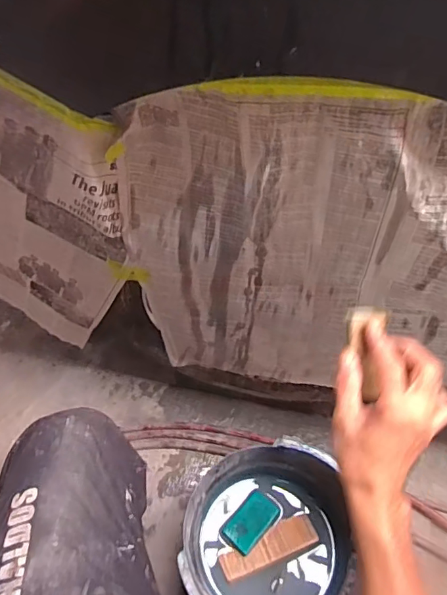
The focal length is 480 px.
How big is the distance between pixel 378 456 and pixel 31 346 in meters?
0.824

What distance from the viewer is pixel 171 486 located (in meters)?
0.906

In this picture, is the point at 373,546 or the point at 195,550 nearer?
the point at 373,546

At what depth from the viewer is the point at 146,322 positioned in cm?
80.6

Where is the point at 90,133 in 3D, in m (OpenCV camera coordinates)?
(-0.134, -0.165, 0.482)

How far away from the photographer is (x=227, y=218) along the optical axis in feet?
1.759

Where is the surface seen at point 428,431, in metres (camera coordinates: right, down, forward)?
(0.199, 0.130, 0.465)

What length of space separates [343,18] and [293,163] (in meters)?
0.140

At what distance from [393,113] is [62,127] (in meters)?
0.313

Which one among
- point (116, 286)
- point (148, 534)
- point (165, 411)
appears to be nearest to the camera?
point (116, 286)

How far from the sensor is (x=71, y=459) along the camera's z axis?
24.90 inches

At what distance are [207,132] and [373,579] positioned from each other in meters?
0.436

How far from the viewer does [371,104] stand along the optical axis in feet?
1.301

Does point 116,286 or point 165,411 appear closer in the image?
point 116,286

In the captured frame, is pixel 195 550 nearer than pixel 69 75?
No

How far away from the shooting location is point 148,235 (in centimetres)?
58.8

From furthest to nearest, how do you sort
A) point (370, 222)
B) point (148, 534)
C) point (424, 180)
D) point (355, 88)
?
point (148, 534) → point (370, 222) → point (424, 180) → point (355, 88)

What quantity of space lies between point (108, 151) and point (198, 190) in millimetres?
103

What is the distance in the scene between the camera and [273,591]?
0.733m

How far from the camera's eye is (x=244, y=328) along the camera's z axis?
755mm

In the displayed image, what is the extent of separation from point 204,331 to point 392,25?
1.714 ft

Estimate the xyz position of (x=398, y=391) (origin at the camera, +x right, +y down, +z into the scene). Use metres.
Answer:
(0.162, 0.087, 0.443)

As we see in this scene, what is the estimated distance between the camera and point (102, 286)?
2.341 ft
